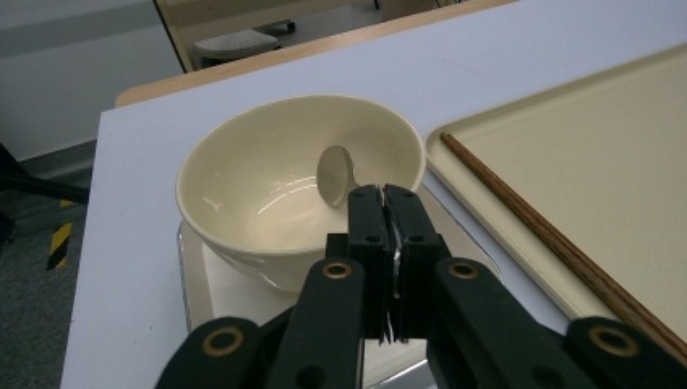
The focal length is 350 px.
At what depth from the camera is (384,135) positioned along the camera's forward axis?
7.96 inches

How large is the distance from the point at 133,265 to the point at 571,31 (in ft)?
1.63

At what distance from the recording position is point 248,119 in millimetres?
207

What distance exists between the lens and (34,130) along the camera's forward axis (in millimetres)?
1213

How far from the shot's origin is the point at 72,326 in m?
0.19

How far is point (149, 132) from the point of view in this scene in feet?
1.08

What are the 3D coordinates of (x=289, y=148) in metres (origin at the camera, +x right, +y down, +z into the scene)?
(-0.035, -0.029, 0.223)

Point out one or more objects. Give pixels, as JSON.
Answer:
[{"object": "spoon", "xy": [336, 175]}]

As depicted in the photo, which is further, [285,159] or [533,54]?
[533,54]

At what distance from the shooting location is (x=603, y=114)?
286mm

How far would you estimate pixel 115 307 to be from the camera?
199mm

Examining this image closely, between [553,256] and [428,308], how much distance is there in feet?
0.50

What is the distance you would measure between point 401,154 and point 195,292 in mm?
137

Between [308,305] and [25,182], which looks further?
[25,182]

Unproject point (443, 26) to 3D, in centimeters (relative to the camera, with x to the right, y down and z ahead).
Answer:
(12.6, -21.3, 44.5)

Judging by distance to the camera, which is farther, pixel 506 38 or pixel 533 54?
pixel 506 38

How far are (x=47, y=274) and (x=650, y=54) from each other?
4.573 ft

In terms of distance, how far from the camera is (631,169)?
0.24m
